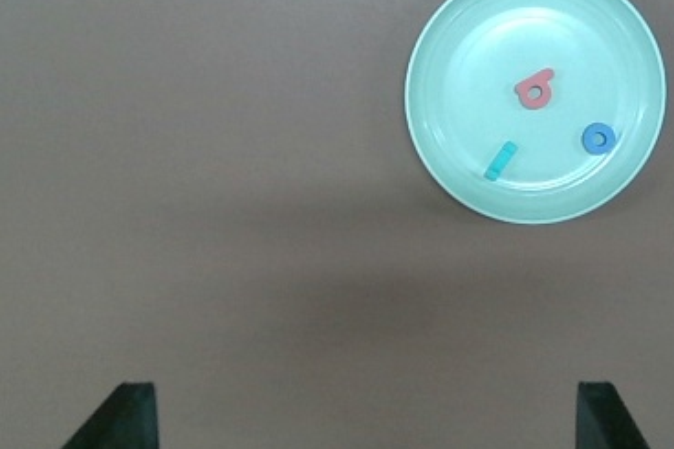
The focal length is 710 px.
What's the tool-frame vertical offset between the gripper's line and the green plate located at x=541, y=153? In cm, please.
=> The tool-frame vertical offset from the gripper line to the green plate located at x=541, y=153 comes out to 0.8 centimetres up.
Would the gripper still be short of the green plate located at x=541, y=153 after advancing 30 centimetres in the direction it points?
=> yes
Is the green plate located at x=541, y=153 right of the gripper or left of it?
=> The green plate located at x=541, y=153 lies to the gripper's right.
